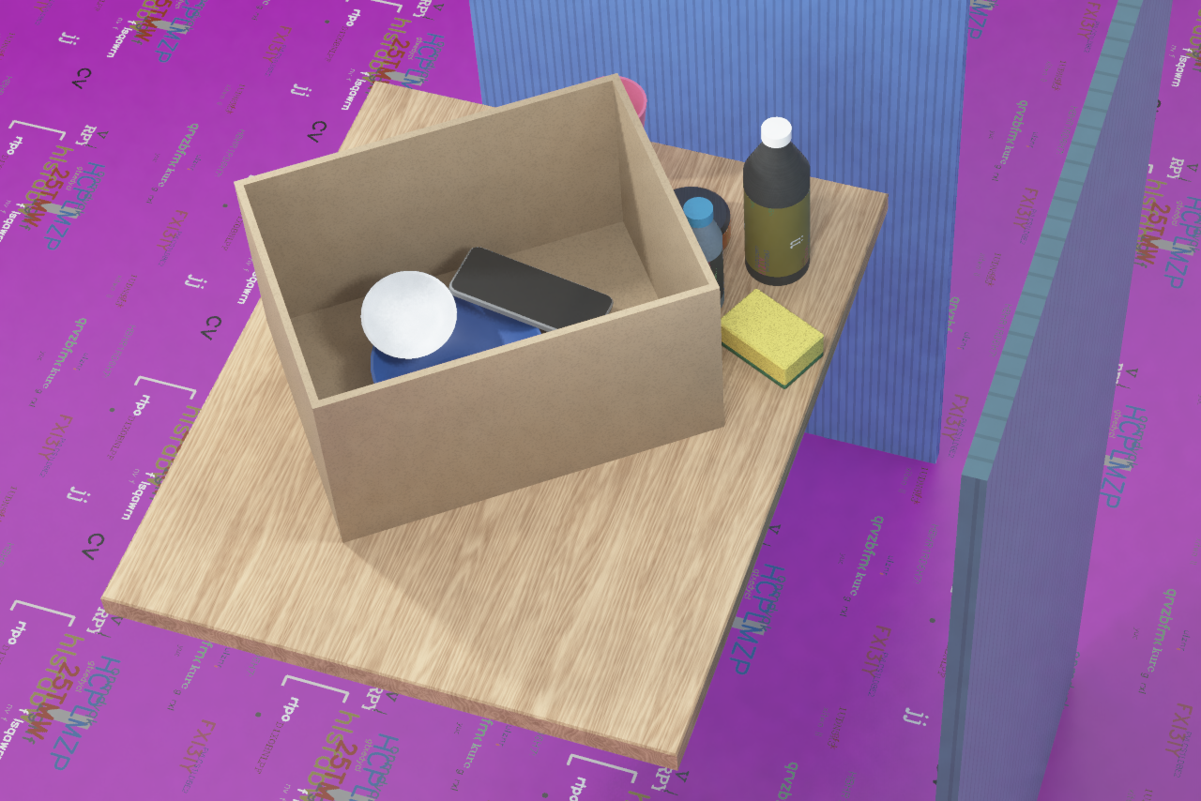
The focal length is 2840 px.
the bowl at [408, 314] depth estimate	9.5 ft
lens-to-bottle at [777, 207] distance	9.4 ft
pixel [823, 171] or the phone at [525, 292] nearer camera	The phone at [525, 292]
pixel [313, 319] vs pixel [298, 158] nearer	Pixel [313, 319]
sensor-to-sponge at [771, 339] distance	9.4 ft
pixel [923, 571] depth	12.4 ft
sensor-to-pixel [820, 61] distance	10.9 ft
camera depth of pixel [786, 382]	9.4 ft
